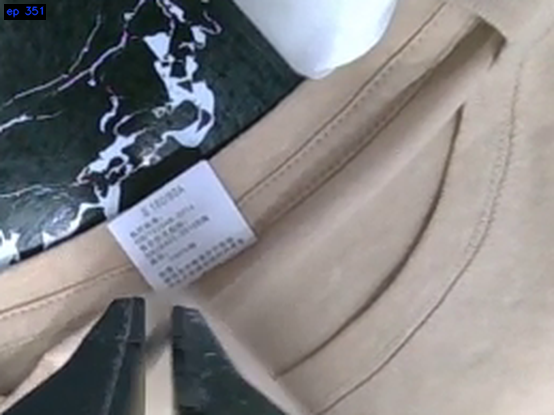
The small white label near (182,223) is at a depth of 21.9 centimetres.
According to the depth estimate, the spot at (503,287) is 26.0 centimetres from the camera.
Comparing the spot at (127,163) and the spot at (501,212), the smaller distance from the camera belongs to the spot at (127,163).
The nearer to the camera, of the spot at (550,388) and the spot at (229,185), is the spot at (229,185).
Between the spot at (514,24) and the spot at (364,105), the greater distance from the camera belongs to the spot at (364,105).
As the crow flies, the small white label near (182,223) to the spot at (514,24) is 9.3 centimetres.
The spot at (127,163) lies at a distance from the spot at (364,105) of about 6.5 centimetres.
